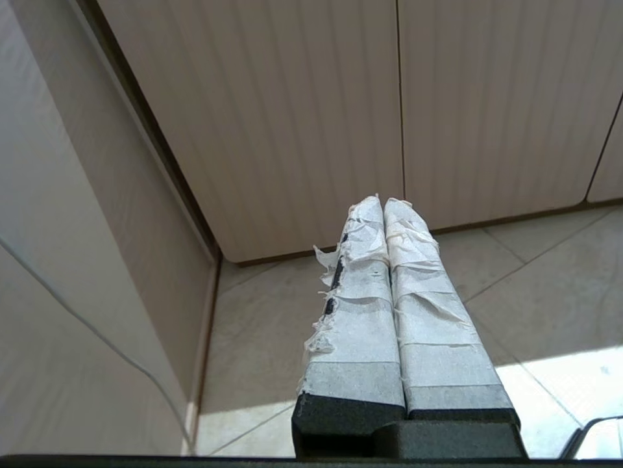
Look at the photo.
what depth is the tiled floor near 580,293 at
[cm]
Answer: 81.3 cm
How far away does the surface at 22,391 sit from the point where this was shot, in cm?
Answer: 42.5 cm
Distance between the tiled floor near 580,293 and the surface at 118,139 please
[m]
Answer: 0.905 m
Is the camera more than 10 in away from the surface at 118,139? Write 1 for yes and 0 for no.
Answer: 1
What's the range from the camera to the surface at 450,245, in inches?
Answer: 38.3 in
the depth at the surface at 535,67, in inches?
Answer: 27.1 in
